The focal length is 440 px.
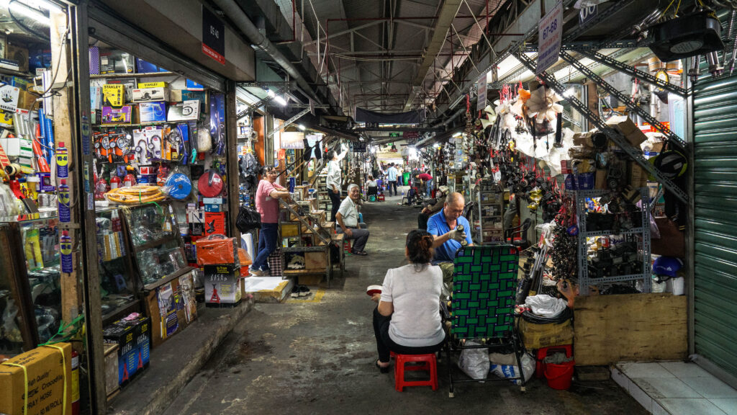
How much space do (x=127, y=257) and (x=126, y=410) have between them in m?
1.62

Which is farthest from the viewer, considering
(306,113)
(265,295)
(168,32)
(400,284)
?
(306,113)

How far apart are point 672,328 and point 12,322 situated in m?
5.27

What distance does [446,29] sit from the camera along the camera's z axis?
23.5 ft

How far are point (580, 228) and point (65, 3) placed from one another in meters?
4.24

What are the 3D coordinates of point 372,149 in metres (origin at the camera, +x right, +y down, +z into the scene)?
(0.31, -4.52, 34.34)

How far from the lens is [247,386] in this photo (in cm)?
388

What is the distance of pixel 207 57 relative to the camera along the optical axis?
511 cm

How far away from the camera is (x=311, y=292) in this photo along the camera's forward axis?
6.88 metres

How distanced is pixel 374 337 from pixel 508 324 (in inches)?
71.4

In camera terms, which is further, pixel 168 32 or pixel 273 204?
pixel 273 204

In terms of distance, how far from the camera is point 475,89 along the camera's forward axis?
8.03 meters

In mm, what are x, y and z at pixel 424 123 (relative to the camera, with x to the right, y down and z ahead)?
(2100, -3117, 16359)

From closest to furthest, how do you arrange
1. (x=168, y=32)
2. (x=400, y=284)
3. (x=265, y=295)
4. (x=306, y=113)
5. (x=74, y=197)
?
(x=74, y=197) → (x=400, y=284) → (x=168, y=32) → (x=265, y=295) → (x=306, y=113)

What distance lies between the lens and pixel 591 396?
3.60 metres

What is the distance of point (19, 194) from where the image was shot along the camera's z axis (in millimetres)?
4953

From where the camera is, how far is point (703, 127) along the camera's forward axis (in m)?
3.68

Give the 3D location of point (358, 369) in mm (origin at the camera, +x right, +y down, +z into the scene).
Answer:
(-93, 1543, 4203)

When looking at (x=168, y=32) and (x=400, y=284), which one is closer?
(x=400, y=284)

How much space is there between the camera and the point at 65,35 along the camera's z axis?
9.48 ft

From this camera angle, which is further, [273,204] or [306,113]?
[306,113]

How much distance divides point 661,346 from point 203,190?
582 cm

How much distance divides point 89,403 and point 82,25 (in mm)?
2604
